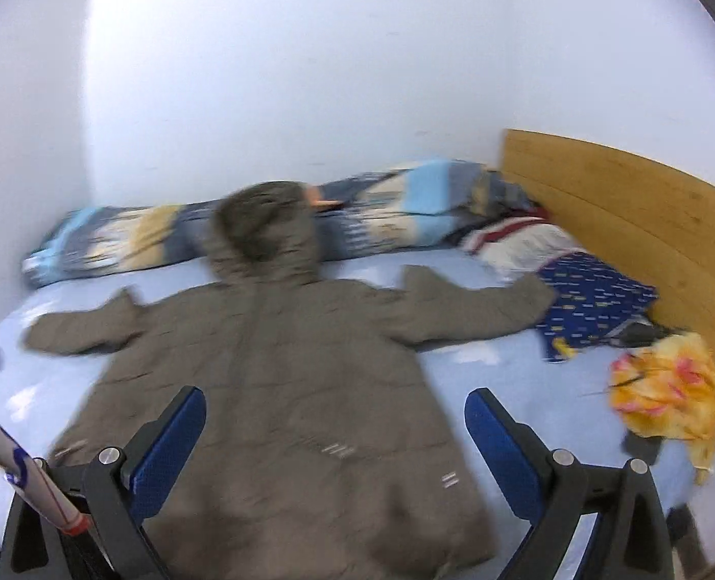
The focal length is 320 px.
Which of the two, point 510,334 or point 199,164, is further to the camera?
point 199,164

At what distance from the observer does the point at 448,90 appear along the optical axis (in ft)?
3.582

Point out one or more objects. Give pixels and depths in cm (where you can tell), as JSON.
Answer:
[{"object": "wooden headboard", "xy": [622, 201]}, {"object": "starry blue pillow", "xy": [597, 298], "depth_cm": 52.9}]

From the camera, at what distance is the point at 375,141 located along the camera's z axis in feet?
3.861

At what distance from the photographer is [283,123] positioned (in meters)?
1.091

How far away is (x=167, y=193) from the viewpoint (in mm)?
1137

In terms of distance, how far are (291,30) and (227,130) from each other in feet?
1.624

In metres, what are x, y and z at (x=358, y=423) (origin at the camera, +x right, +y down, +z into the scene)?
(0.003, 0.163, 0.359)

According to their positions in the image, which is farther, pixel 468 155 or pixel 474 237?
pixel 468 155

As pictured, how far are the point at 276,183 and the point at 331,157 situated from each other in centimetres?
56.4

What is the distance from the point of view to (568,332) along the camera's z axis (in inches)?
20.39

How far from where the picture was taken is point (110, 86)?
2.734 ft

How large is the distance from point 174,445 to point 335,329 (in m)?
0.455

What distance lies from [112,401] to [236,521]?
0.267 m

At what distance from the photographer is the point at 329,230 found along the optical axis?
0.823m

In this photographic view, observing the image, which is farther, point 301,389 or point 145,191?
point 145,191

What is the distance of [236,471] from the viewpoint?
282 millimetres

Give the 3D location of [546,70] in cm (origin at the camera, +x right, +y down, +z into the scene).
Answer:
(79.1, -90.2, 87.7)
